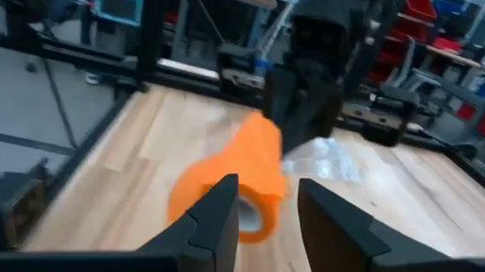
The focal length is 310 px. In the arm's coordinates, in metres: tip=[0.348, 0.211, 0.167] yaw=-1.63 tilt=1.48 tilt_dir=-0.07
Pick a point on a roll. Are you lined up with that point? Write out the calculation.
Roll: at (249, 159)
Where the gripper would land if lowered straight down: below the image
Gap right in the image ≈ -0.002 m
Gap up in the image ≈ 0.057 m
Image right, in the arm's axes = (cos(yaw), sin(yaw)) = (cos(-1.63), sin(-1.63)) = (-0.059, -0.998)
Image up, in the arm's axes = (-sin(yaw), cos(yaw)) = (0.998, -0.059)
Move = gap right × image right + gap up × image up = -0.002 × (-0.059, -0.998) + 0.057 × (0.998, -0.059) = (0.057, -0.001) m
Goal = tip + move = (0.348, 0.211) + (0.057, -0.001) = (0.405, 0.210) m
Length of the move = √(0.057² + (-0.001)²) = 0.057 m
Lined up (within 0.02 m)? 0.057 ≥ 0.02, so no
